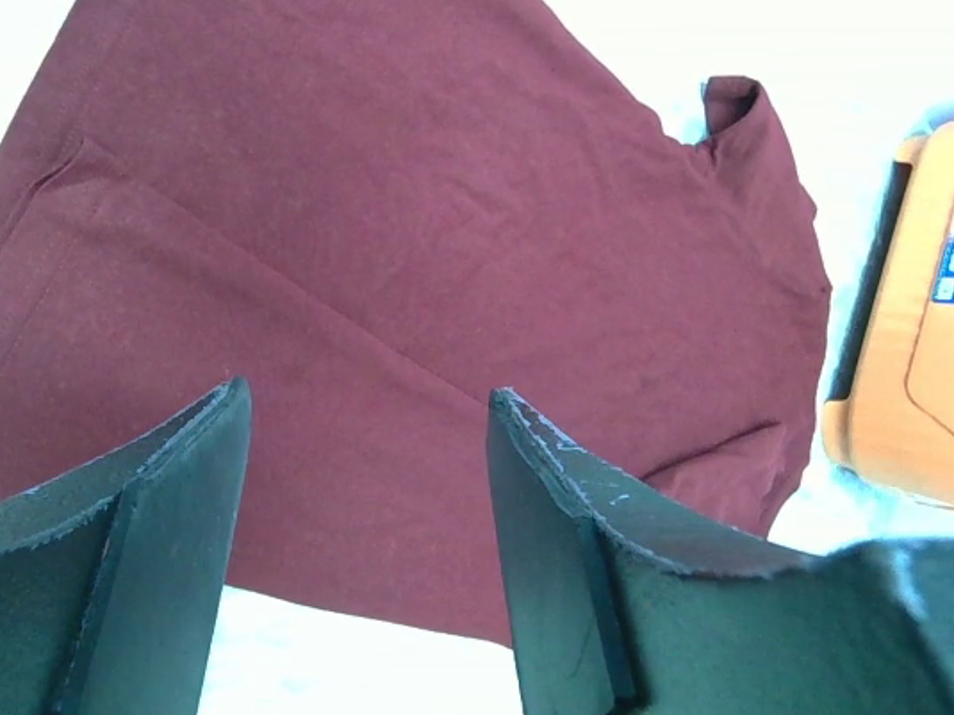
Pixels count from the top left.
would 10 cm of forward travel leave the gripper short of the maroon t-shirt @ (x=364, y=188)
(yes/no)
Yes.
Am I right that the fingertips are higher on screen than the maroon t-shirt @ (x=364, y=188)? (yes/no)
No.
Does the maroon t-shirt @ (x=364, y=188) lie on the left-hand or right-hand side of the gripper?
left
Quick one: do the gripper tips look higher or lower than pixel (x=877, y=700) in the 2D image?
Higher.
